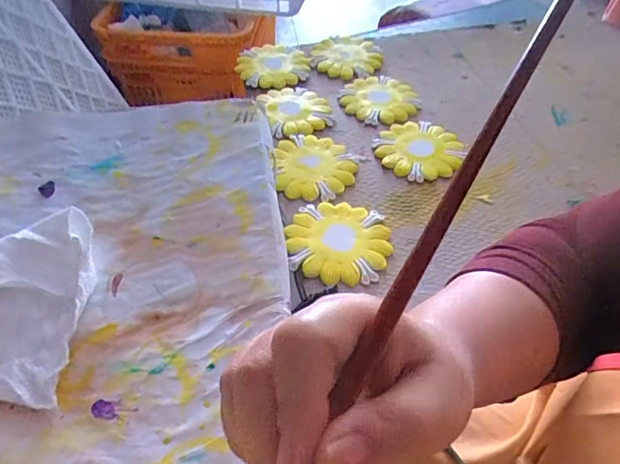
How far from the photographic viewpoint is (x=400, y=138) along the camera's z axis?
71.0cm

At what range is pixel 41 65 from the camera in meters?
0.747

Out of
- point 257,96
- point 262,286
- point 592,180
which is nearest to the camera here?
point 262,286

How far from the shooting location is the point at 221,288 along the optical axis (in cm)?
38.4

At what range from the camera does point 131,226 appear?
0.427 m

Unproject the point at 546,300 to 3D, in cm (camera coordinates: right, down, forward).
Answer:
(12.9, 3.7, 26.1)

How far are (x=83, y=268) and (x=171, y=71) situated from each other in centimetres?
82.8

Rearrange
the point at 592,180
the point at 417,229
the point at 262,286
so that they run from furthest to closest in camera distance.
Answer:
the point at 592,180 → the point at 417,229 → the point at 262,286

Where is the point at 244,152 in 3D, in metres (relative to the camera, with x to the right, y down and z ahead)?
(-0.065, -0.079, 0.479)

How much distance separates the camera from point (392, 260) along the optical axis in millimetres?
553

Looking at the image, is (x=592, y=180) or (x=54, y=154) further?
(x=592, y=180)

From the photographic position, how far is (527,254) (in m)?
0.297

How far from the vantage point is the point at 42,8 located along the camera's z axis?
31.04 inches

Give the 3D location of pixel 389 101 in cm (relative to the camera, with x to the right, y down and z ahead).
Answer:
(12.7, -21.0, 77.0)

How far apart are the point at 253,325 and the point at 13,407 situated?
0.169 meters

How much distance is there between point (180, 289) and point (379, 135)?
1.409 ft

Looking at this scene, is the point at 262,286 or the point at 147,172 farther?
the point at 147,172

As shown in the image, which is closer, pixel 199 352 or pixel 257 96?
pixel 199 352

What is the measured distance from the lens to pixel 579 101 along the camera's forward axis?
0.721m

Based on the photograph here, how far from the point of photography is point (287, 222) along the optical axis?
602 millimetres

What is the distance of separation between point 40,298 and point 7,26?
0.535 metres

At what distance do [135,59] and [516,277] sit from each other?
103.1 cm

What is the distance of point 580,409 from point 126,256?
341 millimetres
